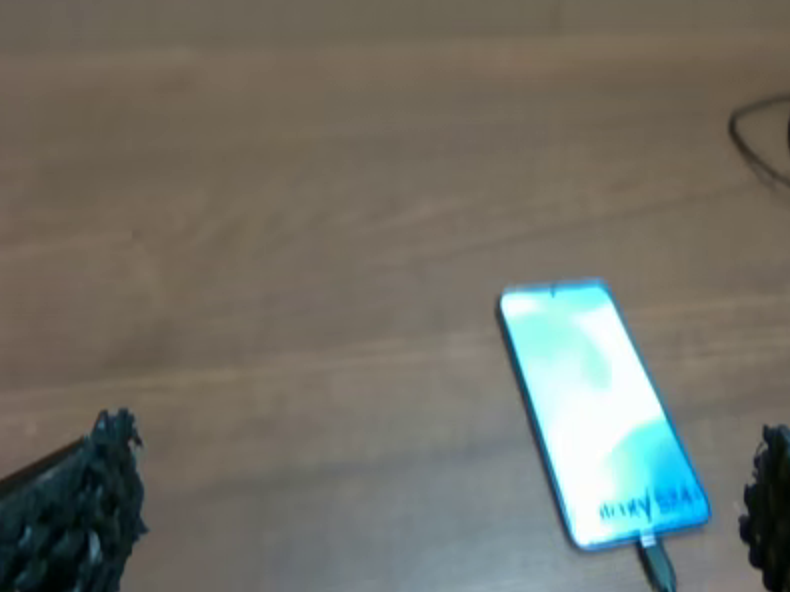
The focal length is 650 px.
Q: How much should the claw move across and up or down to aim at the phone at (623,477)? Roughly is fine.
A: Right by 3 in / down by 7 in
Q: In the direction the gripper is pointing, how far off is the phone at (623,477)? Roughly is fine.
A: 7 in
